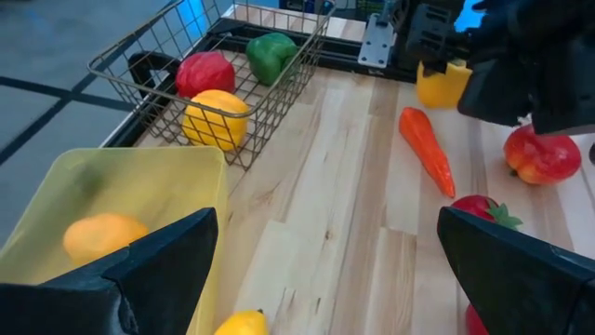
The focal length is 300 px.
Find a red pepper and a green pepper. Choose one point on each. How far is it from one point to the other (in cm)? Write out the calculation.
Red pepper: pixel (205, 71), depth ≈ 43.3 cm
Green pepper: pixel (271, 49), depth ≈ 46.8 cm
Gap in the image plane ≈ 10.2 cm
Depth gap = 46.8 - 43.3 = 3.5 cm
Distance = √(gap in the image plane² + depth gap²) = √(10.2² + 3.5²) = 10.8 cm
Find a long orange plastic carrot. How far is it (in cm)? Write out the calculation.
Pixel: (416, 129)
Edges: (403, 109), (454, 183)
Size in the image = √((454 - 403)² + (183 - 109)²) = 90 px
Real size ≈ 12.6 cm
Depth = focal length · real size / size in the image = 300 · 12.6 / 90 = 42.0 cm
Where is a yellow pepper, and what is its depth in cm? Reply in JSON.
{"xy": [195, 117], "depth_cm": 33.6}
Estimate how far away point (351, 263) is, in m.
0.333
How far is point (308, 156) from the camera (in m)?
0.425
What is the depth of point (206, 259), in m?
0.097
